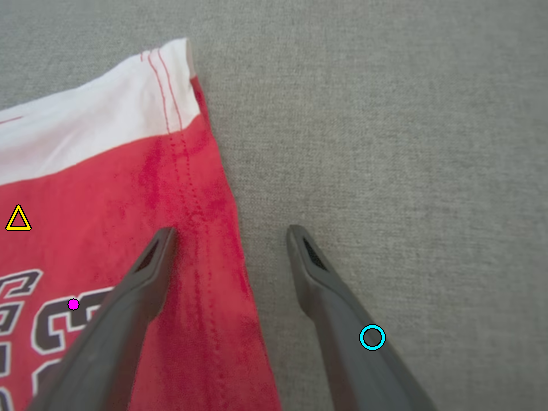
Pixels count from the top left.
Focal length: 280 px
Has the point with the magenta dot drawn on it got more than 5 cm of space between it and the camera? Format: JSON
{"result": true}
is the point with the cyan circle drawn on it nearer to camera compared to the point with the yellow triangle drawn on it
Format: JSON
{"result": true}
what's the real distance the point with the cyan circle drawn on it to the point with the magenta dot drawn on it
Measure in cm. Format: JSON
{"result_cm": 9.9}
